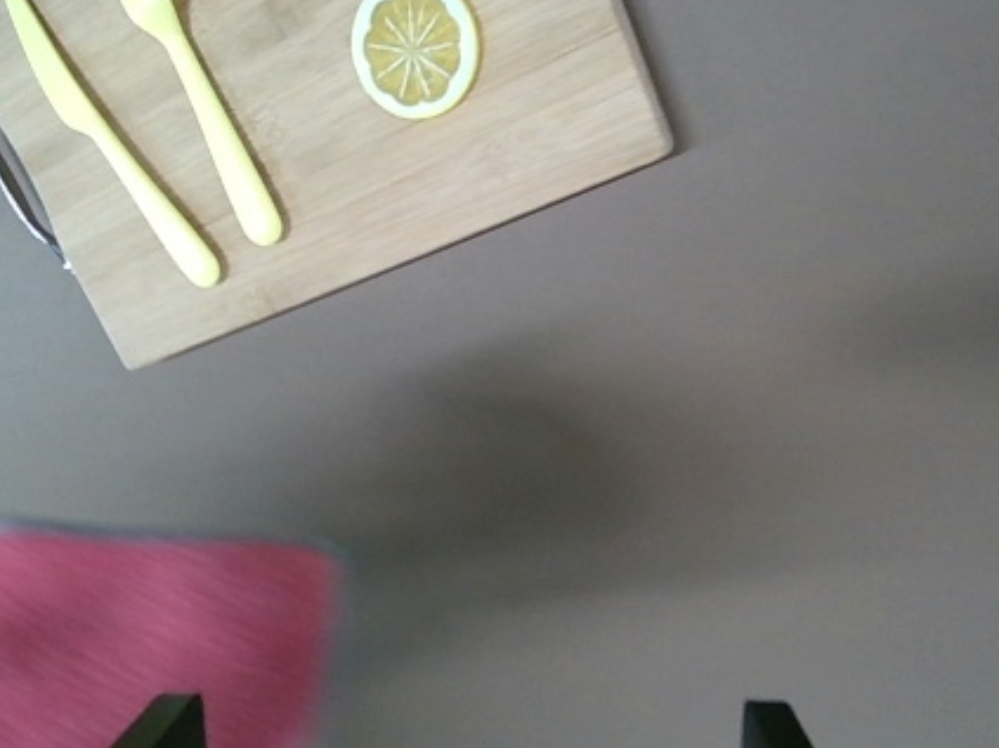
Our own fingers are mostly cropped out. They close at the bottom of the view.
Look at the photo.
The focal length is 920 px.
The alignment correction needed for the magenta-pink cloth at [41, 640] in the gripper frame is 5.3 in to the left and 1.0 in down.
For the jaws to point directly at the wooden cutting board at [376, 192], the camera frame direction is up.
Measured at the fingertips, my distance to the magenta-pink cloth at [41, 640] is 6.7 in.
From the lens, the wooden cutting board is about 16.7 in away.
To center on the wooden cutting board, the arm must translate left.
